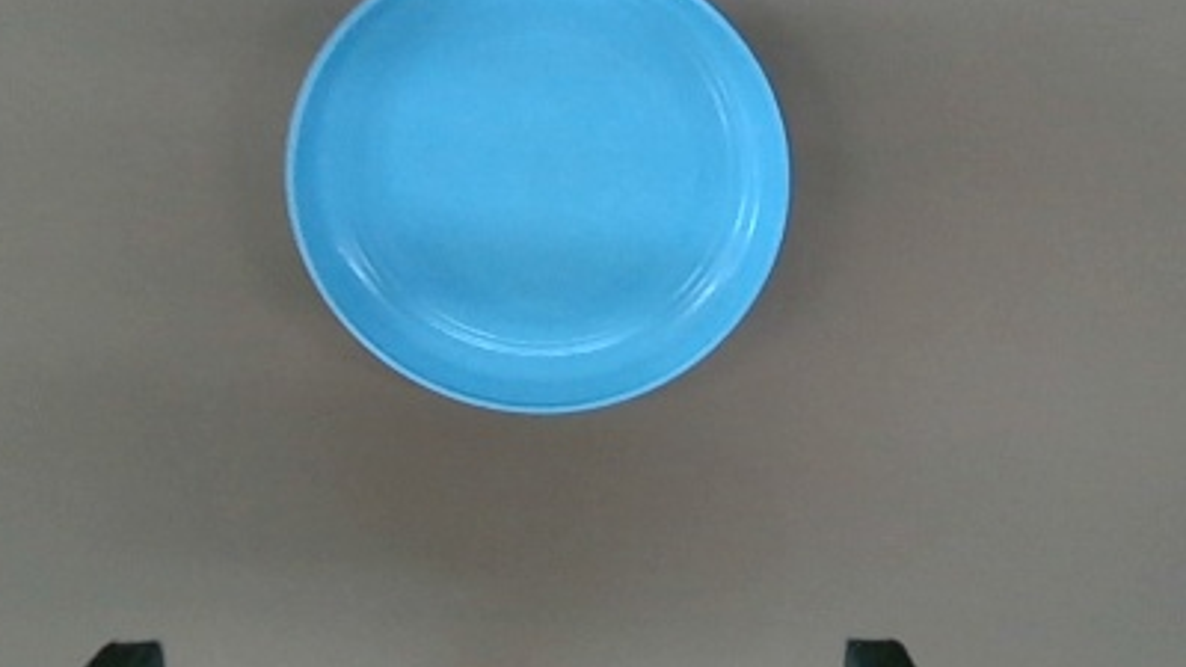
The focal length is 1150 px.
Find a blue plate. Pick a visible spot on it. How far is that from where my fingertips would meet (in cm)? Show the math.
Where the fingertips would meet: at (509, 666), depth ≈ 16.4 cm
Blue plate: at (544, 152), depth ≈ 46.8 cm
Ahead = object depth - fingertip depth = 46.8 - 16.4 = 30.4 cm
Right of the fingertips ≈ -0.5 cm
Down from the fingertips ≈ -9.5 cm
Straight-line distance = √(ahead² + right² + down²) = √(30.4² + (-0.5)² + (-9.5)²) = 31.9 cm
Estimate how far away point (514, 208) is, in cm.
47.6
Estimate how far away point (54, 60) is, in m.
0.46
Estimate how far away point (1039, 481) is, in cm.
53.4
